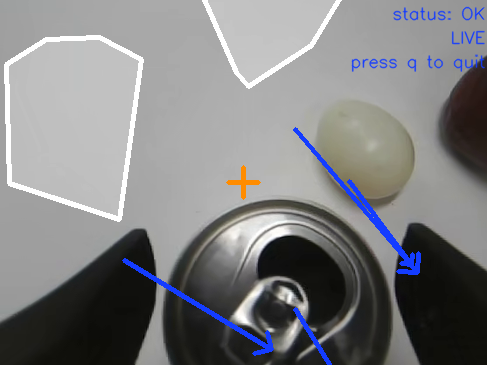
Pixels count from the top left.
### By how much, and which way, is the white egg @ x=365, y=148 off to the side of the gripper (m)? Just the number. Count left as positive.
-0.040

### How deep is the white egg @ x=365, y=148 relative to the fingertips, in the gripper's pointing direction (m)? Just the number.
0.075

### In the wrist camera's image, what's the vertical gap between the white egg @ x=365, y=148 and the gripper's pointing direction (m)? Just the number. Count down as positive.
-0.005

